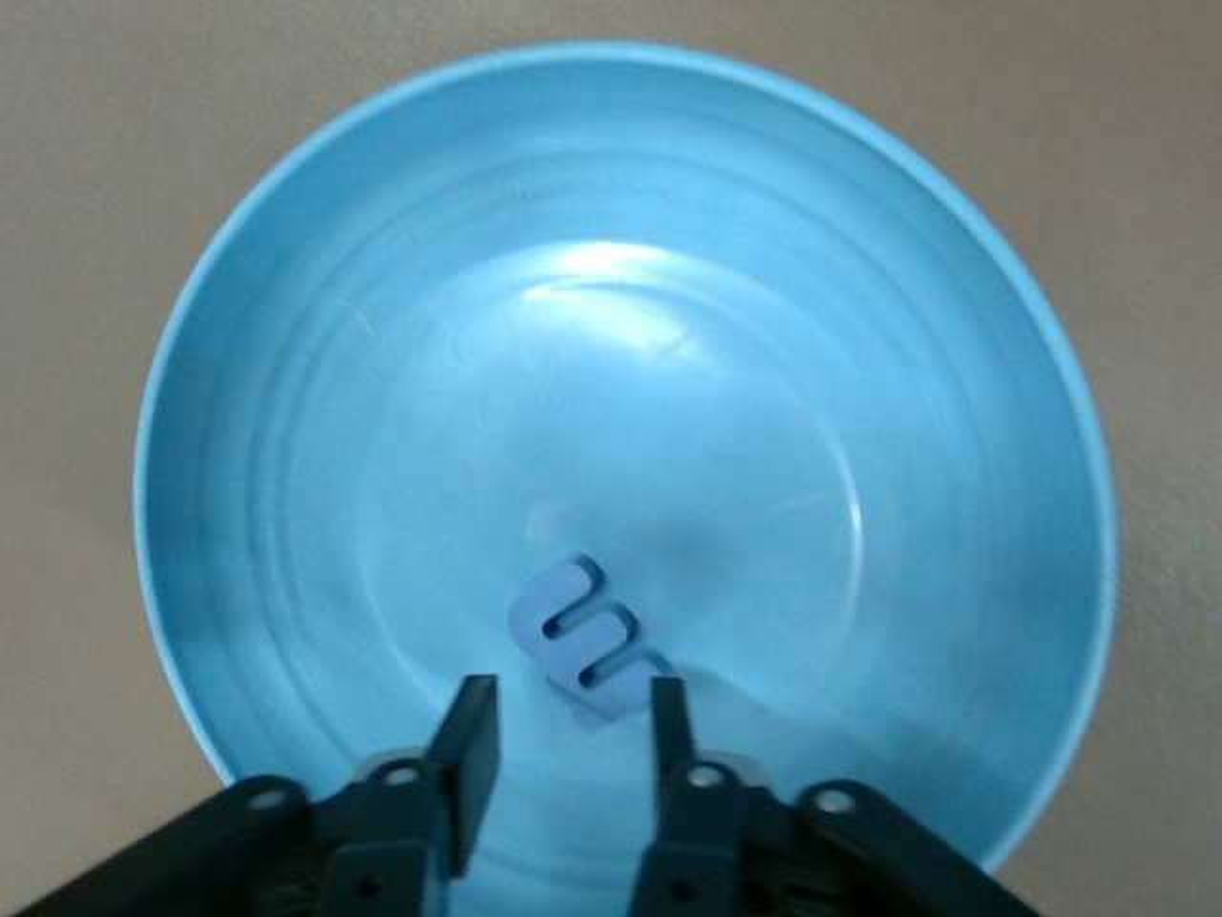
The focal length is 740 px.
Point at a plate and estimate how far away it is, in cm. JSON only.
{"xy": [917, 346], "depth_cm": 14.0}
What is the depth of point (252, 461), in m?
0.168
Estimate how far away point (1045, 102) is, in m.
0.141
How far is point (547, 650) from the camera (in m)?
0.171
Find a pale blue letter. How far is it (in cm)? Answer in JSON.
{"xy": [590, 640], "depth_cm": 16.9}
